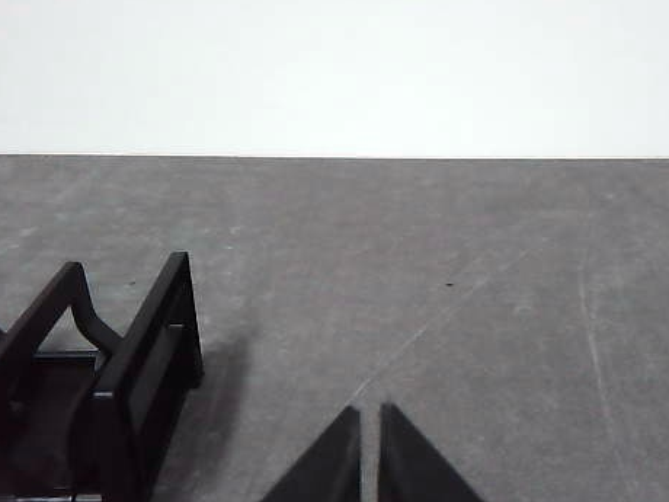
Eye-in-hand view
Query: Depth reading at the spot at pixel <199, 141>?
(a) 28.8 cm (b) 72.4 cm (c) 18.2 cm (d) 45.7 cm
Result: (b)
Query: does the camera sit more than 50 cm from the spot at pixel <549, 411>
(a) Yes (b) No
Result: (b)
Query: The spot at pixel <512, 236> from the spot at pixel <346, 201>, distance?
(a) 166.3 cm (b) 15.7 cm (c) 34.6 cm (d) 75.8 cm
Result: (b)
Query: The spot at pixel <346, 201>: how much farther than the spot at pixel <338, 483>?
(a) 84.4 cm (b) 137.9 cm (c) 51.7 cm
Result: (c)
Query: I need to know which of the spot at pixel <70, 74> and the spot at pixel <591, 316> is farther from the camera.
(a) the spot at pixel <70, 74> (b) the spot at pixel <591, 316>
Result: (a)
